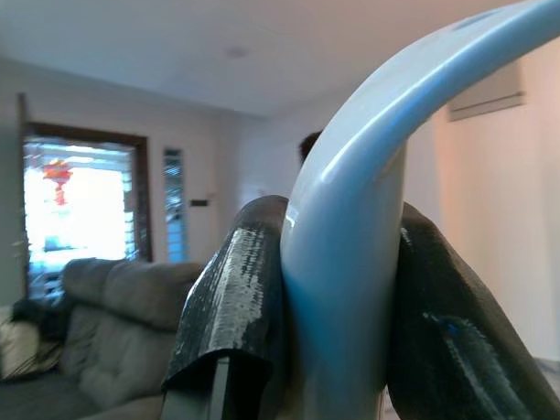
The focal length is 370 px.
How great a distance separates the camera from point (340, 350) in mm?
64

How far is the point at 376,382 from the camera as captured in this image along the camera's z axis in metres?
0.069

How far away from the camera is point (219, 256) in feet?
0.221

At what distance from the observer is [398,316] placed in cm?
6.3

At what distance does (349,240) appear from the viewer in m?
0.058

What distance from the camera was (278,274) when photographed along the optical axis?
6.4 cm

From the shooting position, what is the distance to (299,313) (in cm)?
6.3

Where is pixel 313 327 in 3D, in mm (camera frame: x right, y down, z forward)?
(6, 20, 64)

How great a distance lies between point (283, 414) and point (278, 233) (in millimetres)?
34

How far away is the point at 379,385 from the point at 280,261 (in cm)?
3.1

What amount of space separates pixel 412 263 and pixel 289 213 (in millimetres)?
23

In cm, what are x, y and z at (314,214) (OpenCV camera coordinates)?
(0.5, 0.1, 5.9)

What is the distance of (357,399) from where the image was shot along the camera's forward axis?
0.069 metres

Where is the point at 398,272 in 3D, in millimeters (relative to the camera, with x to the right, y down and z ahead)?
(21, 11, 64)

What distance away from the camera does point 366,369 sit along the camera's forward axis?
0.219 feet
